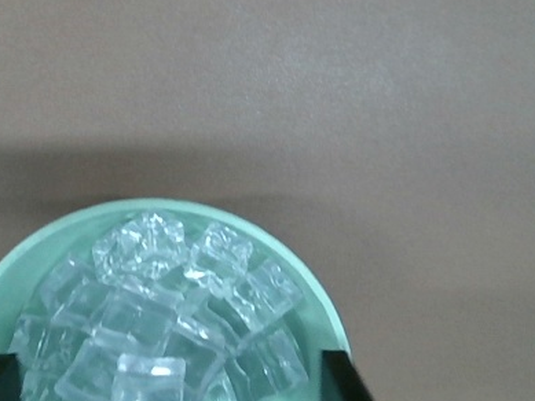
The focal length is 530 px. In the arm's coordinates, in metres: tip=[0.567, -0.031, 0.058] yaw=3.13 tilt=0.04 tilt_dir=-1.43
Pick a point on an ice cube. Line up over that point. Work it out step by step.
Ice cube: at (84, 387)
Going straight down, the gripper lands at: (175, 326)
Error right in the image ≈ -0.036 m
Error up in the image ≈ -0.025 m
Image right, in the arm's axes = (cos(yaw), sin(yaw)) = (cos(3.13), sin(3.13)) = (-1.000, 0.012)
Image up, in the arm's axes = (-sin(yaw), cos(yaw)) = (-0.012, -1.000)
Move = error right × image right + error up × image up = -0.036 × (-1.000, 0.012) + (-0.025) × (-0.012, -1.000) = (0.036, 0.025) m
New position = tip + move = (0.567, -0.031) + (0.036, 0.025) = (0.603, -0.006) m
Distance to move = √(0.036² + 0.025²) = 0.044 m
Lined up already (within 0.02 m)? 0.044 ≥ 0.02, so no
